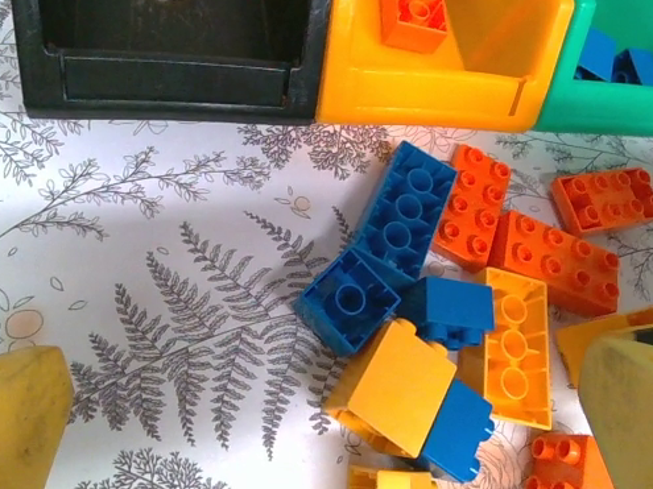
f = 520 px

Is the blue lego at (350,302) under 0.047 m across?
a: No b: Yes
b
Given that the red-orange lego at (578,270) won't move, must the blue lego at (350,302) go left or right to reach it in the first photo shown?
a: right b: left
a
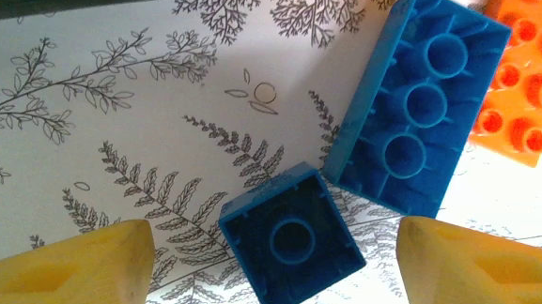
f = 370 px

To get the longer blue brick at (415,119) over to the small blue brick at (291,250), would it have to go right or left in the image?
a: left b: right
a
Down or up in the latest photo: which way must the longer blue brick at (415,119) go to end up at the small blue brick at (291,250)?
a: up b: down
b
